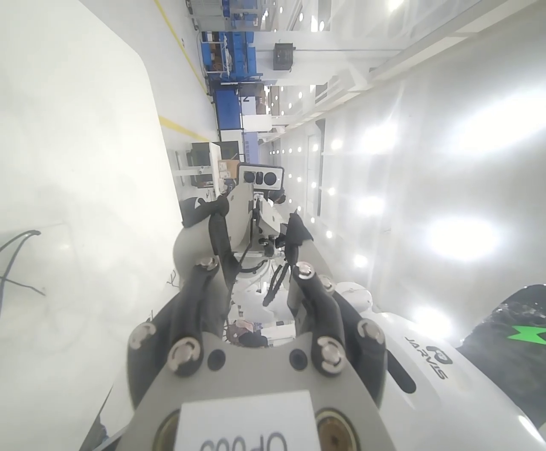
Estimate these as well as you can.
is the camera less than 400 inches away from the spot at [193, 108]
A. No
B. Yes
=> B
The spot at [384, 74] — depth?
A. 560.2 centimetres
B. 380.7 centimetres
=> B
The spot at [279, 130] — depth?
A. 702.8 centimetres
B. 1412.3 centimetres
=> A
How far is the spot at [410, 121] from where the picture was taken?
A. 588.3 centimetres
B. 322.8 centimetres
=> B
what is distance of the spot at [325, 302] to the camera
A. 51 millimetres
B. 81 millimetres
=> B
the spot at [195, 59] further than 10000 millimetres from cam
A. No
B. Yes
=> A
